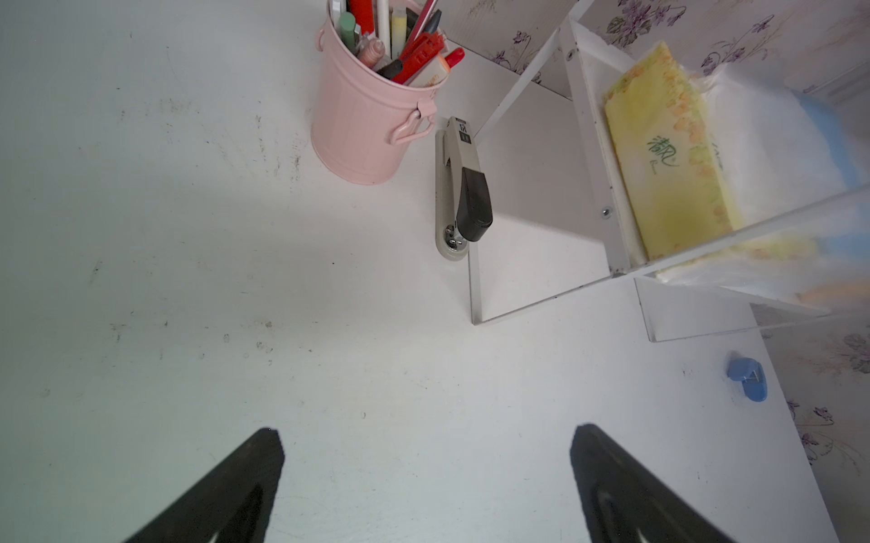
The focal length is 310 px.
Operator: Does moving the soft yellow plastic tissue pack a short way to the right in the image take it farther from the stapler?
Robot: yes
Operator: Suppose the soft yellow plastic tissue pack and the stapler traded spots. Would the soft yellow plastic tissue pack then be nearer the camera than the stapler?
Robot: no
Operator: If this photo were flipped left to right, would the stapler appear to the right or left of the soft yellow plastic tissue pack?
Robot: right
Operator: If you set aside whichever of the stapler and the soft yellow plastic tissue pack is farther from the camera, is the soft yellow plastic tissue pack what remains?
Robot: yes
